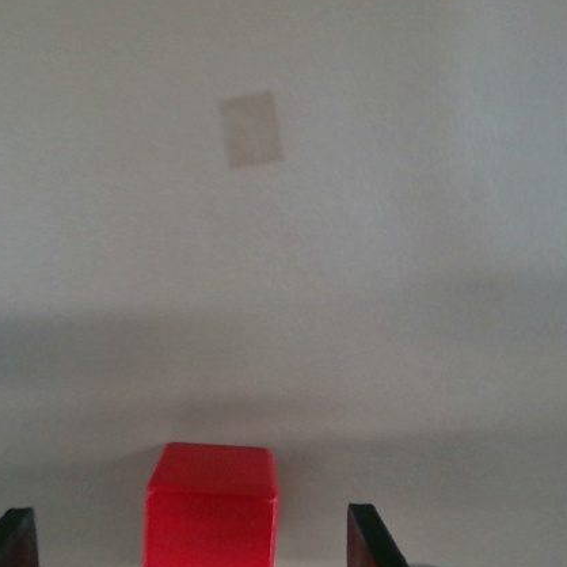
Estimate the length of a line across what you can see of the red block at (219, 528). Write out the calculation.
Physical size: about 4.7 cm
Edge pixels: (145, 525), (276, 532)
Size in the image = sqrt((276 - 145)^2 + (532 - 525)^2) = 131 px
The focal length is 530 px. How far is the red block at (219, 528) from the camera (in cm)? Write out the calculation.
Depth = focal length * physical size / size in the image = 530 * 4.7 / 131 = 19.0 cm
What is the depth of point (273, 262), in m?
0.226
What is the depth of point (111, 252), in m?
0.226
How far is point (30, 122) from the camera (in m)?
0.222
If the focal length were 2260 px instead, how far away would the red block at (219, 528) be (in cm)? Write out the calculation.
Depth = focal length * physical size / size in the image = 2260 * 4.7 / 131 = 81.1 cm
